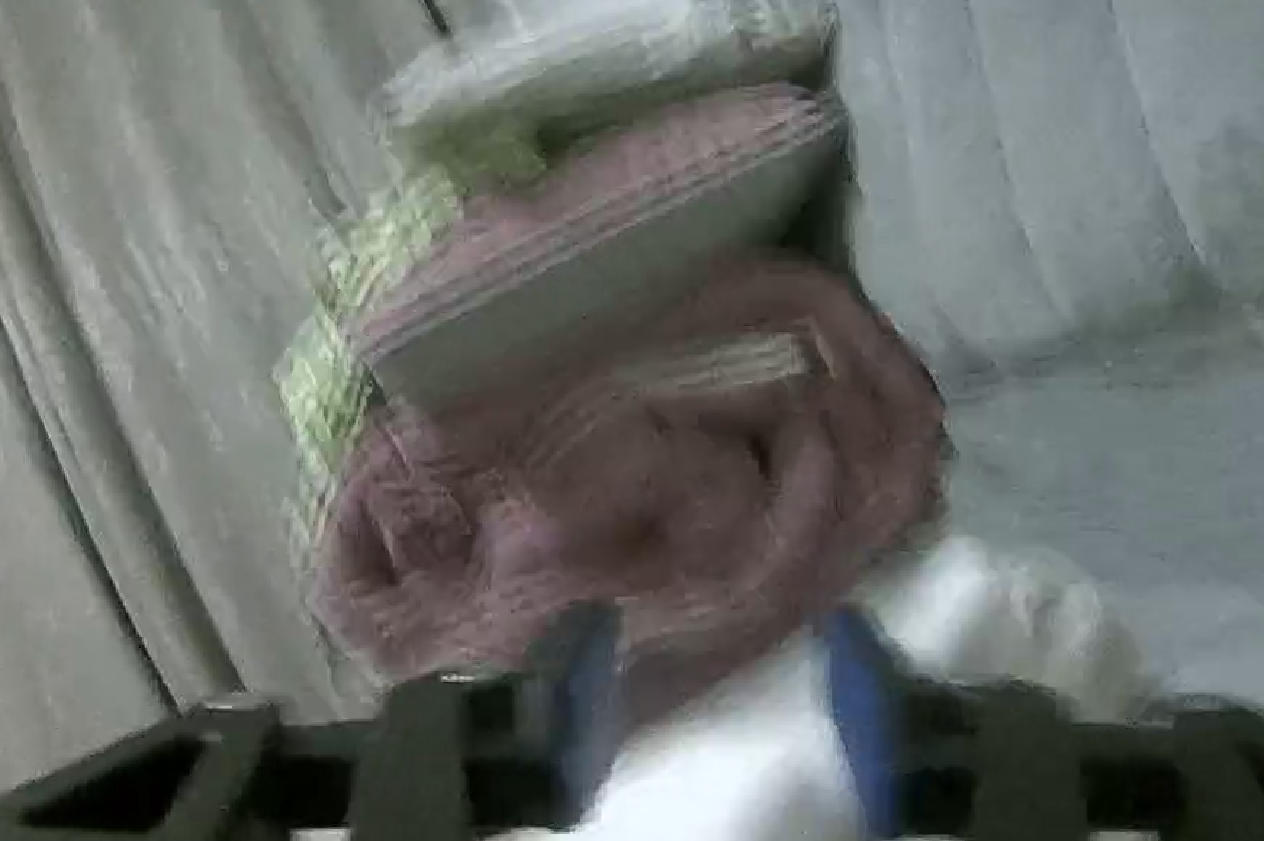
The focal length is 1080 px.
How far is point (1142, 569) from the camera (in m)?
0.47
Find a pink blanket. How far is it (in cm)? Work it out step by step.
Pixel: (711, 477)
Edge pixels: (340, 641), (931, 385)
Size in the image = sqrt((931 - 340)^2 + (641 - 385)^2) = 644 px
True size ≈ 48.1 cm
Depth = focal length * true size / size in the image = 1080 * 48.1 / 644 = 80.7 cm
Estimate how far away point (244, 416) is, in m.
2.11
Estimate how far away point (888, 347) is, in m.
0.79
